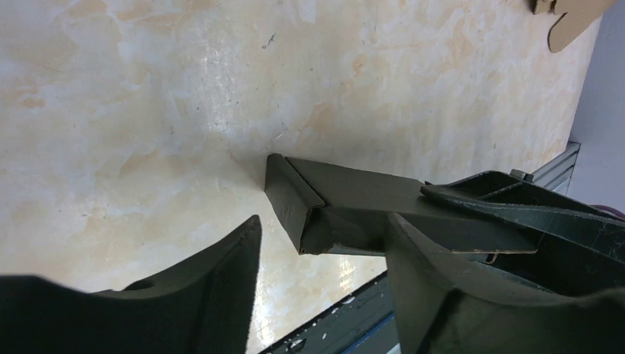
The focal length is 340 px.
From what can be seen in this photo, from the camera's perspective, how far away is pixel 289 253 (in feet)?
0.85

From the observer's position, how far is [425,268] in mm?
89

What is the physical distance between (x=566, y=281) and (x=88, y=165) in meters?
0.28

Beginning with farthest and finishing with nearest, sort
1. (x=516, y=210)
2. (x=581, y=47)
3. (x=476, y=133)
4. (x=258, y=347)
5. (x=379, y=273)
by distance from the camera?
1. (x=581, y=47)
2. (x=476, y=133)
3. (x=379, y=273)
4. (x=258, y=347)
5. (x=516, y=210)

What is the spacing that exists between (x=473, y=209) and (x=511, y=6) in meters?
0.26

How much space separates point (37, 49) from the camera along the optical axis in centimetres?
13.8

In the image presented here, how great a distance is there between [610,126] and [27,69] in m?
0.79

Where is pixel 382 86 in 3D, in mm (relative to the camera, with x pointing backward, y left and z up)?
(-263, -55, 70)

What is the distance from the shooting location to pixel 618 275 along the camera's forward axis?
0.19m

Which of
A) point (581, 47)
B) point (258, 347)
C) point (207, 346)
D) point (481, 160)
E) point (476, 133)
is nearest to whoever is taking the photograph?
point (207, 346)

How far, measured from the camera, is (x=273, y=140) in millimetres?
219

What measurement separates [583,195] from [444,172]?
0.51 meters

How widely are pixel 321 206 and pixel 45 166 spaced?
0.12 metres

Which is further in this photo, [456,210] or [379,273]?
[379,273]

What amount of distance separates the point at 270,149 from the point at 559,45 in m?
0.45

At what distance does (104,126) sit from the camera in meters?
0.16

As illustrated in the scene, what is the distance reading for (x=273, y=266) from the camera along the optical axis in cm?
25.3

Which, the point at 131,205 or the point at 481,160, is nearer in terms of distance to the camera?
the point at 131,205

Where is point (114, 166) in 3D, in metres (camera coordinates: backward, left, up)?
(-0.168, 0.096, 0.005)

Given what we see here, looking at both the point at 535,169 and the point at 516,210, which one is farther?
the point at 535,169

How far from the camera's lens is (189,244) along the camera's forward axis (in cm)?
20.6

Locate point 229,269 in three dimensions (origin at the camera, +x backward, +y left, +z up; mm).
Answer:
(-95, 23, -26)

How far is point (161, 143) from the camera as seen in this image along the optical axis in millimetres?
178
